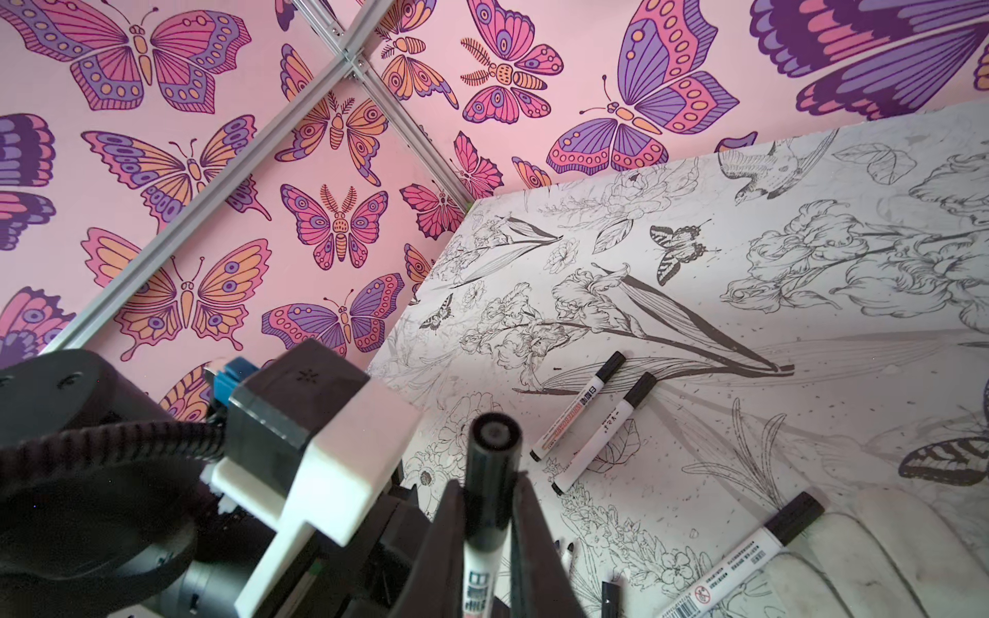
Give me the longest visible dimension of the black pen cap seen at (496, 432). Reply in plain English.
=> Judging from the image, the black pen cap seen at (496, 432) is about 0.035 metres long.
For a 0.03 metres opening, is the black pen cap seen at (496, 432) narrow enough? Reply YES or NO.
=> YES
